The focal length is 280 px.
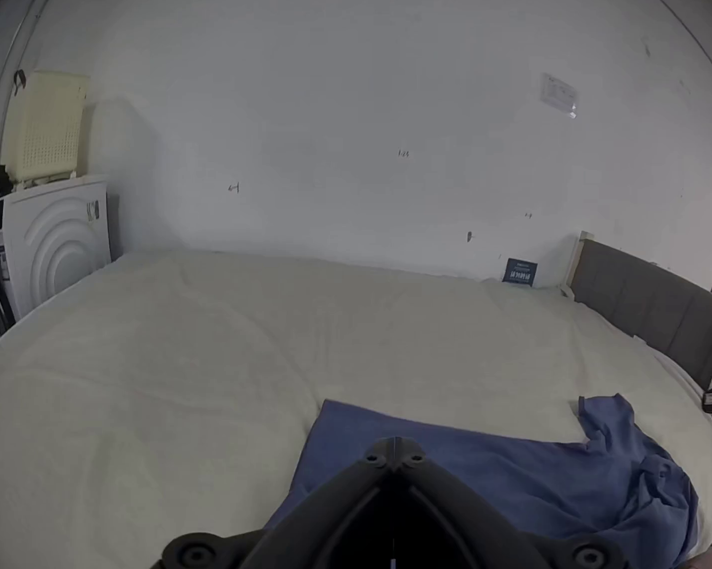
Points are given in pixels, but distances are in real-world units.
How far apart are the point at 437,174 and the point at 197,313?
960 mm

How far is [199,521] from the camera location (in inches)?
7.40

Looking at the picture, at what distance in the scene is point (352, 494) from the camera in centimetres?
6.6

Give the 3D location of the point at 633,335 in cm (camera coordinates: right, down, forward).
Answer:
(101.9, 15.8, 69.6)

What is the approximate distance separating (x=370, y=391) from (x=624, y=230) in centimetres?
171.5

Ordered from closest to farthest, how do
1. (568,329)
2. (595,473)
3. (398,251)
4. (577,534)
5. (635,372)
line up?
(577,534), (595,473), (635,372), (568,329), (398,251)

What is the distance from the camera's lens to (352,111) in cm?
96.9

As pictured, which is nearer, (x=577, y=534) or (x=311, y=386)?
(x=577, y=534)

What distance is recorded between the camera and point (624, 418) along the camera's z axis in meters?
0.331

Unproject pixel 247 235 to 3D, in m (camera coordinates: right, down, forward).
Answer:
(-0.444, -0.204, 1.113)

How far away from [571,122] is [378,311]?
129.9cm

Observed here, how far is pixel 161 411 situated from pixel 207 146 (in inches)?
41.43

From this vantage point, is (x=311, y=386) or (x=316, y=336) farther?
(x=316, y=336)

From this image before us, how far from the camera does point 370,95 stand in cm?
94.8

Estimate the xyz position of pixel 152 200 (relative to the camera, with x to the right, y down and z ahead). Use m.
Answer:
(-0.911, -0.394, 1.045)

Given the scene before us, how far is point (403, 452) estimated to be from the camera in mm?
88

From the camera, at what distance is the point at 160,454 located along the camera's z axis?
247mm

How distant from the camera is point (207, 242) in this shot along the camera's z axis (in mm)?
1114

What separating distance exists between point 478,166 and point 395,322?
31.88 inches

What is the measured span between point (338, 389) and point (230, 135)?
3.482 ft

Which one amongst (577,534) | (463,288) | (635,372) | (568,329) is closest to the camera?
(577,534)

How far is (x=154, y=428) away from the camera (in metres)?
0.279
